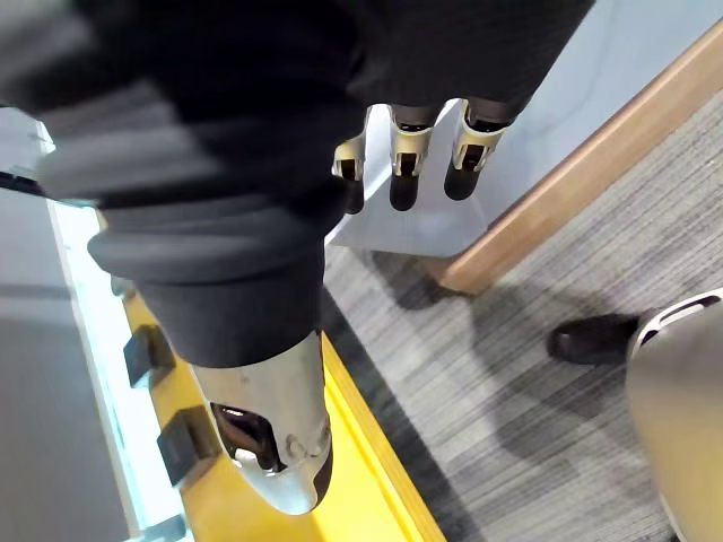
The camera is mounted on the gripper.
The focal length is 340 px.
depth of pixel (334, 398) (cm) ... 54.1
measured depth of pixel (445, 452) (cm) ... 64.3
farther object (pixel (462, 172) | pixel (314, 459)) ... pixel (462, 172)
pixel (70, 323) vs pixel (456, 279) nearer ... pixel (456, 279)
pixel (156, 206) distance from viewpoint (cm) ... 5.2
